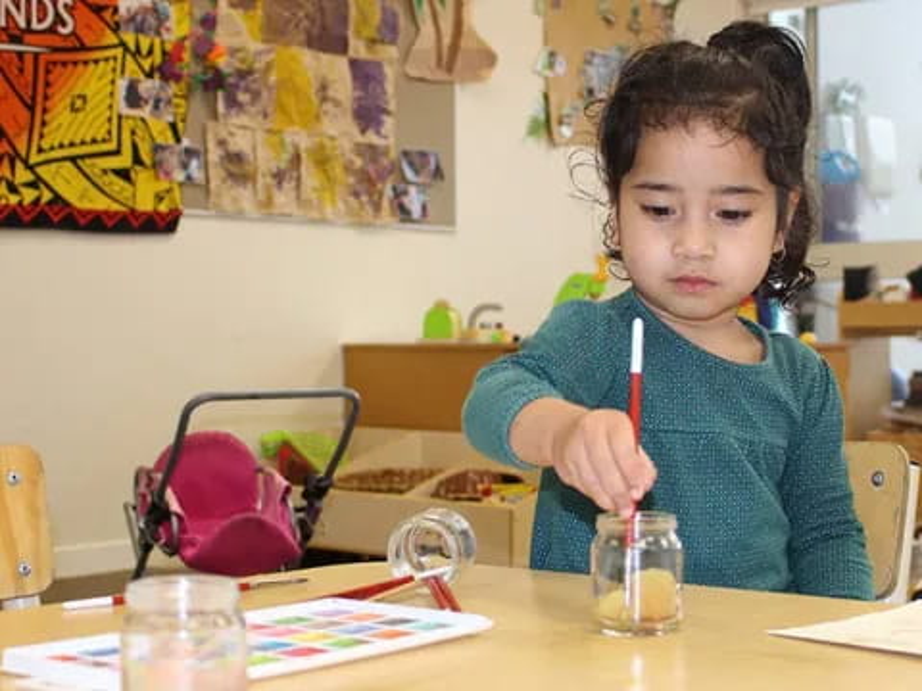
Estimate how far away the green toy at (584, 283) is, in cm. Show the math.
Opposite edges: (554, 305), (608, 265)
Real span across the line of sight ≈ 19.8 cm
Apparent span = √((608 - 554)² + (305 - 265)²) = 67 px
Focal length ≈ 1480 px
Distance = focal length · real span / apparent span = 1480 · 19.8 / 67 = 437.4 cm
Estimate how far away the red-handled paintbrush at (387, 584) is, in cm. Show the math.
Opposite edges: (327, 597), (443, 567)
Real span across the line of sight ≈ 8.6 cm
Apparent span = √((443 - 327)² + (597 - 567)²) = 120 px
Distance = focal length · real span / apparent span = 1480 · 8.6 / 120 = 106.1 cm
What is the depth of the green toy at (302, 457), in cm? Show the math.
Opposite edges: (259, 446), (337, 446)
Real span across the line of sight ≈ 20.3 cm
Apparent span = 337 - 259 = 78 px
Distance = focal length · real span / apparent span = 1480 · 20.3 / 78 = 385.2 cm
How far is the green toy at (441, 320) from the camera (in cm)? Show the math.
Opposite edges: (441, 299), (441, 340)
Real span across the line of sight ≈ 12.1 cm
Apparent span = 340 - 299 = 41 px
Distance = focal length · real span / apparent span = 1480 · 12.1 / 41 = 436.8 cm
